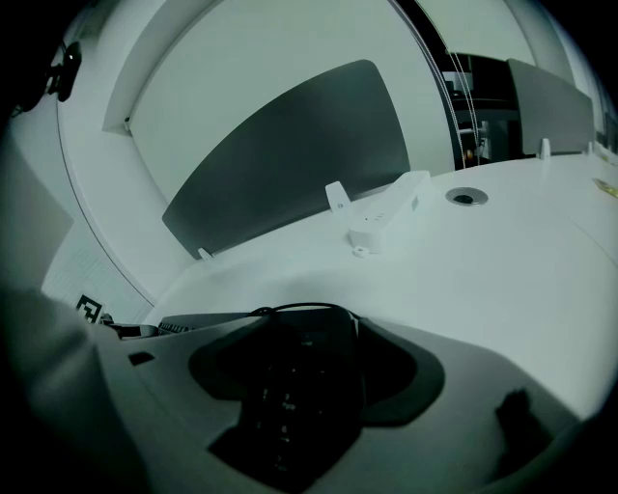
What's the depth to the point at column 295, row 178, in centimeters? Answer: about 29.9 cm
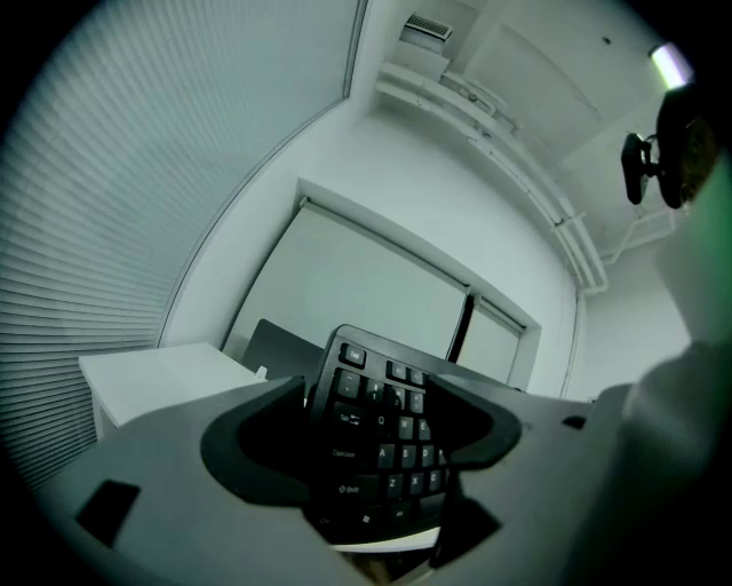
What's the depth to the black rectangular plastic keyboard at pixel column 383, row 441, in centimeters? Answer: about 8.4 cm
